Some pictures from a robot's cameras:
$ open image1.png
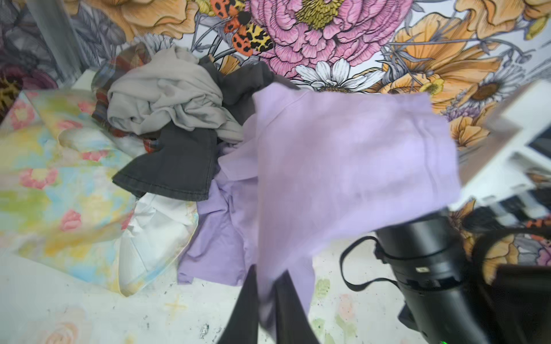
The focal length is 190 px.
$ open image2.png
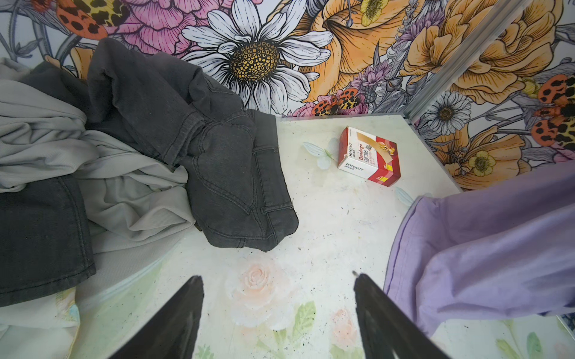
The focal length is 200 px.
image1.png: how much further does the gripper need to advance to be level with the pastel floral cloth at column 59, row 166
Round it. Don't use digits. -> Nine inches
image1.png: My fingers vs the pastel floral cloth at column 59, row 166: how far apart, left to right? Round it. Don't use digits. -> Thirteen inches left
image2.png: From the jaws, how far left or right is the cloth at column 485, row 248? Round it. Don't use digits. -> Thirteen inches right
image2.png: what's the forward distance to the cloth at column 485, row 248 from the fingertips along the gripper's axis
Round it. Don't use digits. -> Seven inches
